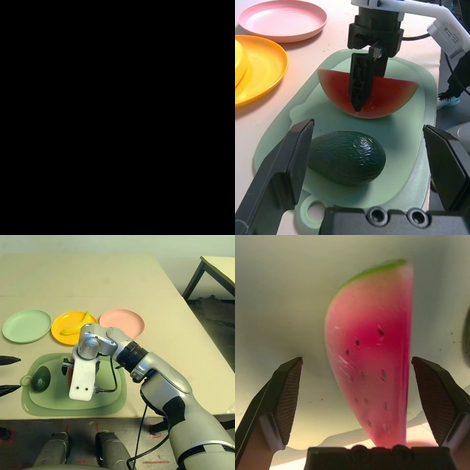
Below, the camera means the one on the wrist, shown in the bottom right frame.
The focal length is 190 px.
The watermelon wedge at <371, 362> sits 12cm from the camera.
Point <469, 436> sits 8cm from the camera.
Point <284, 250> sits 10cm from the camera.
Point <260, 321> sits 12cm from the camera.
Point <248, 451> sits 7cm from the camera.
